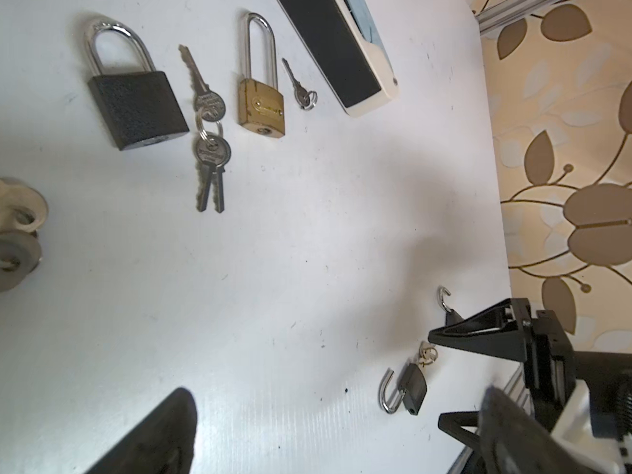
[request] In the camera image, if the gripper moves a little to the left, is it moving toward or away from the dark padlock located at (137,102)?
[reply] toward
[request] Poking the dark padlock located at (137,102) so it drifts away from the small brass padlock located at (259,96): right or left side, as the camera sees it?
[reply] right
